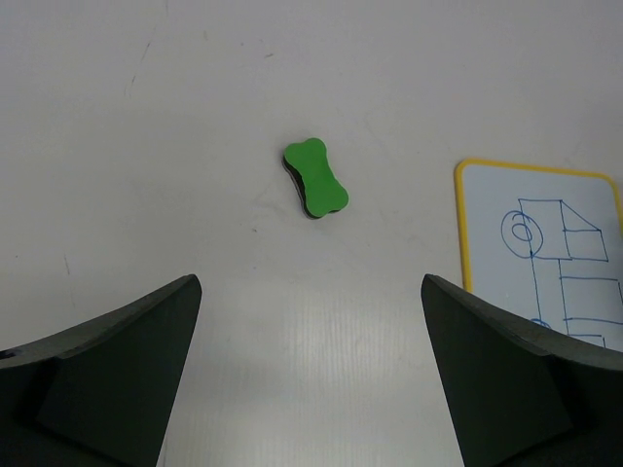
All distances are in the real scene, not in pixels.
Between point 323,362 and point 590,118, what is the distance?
1.423 ft

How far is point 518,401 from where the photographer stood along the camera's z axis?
8.0cm

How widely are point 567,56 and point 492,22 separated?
0.352 feet

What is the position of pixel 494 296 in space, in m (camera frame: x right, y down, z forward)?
(0.176, 0.055, 0.372)

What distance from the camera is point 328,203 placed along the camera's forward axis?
0.35 metres

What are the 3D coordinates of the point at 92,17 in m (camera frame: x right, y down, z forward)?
(-0.209, -0.209, 0.356)

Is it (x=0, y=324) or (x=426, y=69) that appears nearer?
(x=0, y=324)

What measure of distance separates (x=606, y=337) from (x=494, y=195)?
0.608ft

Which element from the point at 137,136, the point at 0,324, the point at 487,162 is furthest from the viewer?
the point at 487,162

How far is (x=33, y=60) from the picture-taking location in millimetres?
335

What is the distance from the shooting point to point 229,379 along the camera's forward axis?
0.31 m

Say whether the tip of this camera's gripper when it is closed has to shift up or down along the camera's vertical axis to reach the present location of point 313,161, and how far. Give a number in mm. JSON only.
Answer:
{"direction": "up", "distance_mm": 90}

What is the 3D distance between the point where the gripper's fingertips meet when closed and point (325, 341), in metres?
0.20

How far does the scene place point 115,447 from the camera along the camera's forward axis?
0.291 feet

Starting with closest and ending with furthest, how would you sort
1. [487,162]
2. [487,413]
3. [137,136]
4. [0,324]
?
1. [487,413]
2. [0,324]
3. [137,136]
4. [487,162]

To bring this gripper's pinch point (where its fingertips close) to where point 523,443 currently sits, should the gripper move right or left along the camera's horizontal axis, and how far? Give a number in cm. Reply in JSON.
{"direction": "right", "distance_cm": 4.5}

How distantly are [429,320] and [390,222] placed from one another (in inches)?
9.25

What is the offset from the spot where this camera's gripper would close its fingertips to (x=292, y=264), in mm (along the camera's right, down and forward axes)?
(-17, 5, 191)

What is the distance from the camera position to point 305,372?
321 millimetres

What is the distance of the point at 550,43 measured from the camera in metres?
0.47

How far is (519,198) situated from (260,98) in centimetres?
29.0

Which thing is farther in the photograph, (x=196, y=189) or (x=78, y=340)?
(x=196, y=189)

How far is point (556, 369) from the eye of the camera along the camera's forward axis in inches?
2.66

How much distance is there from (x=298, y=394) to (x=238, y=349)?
0.203 feet

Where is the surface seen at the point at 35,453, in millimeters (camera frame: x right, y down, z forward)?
(-49, 38, 67)

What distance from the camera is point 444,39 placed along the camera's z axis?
44.0 centimetres

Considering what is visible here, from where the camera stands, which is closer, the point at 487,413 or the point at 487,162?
the point at 487,413
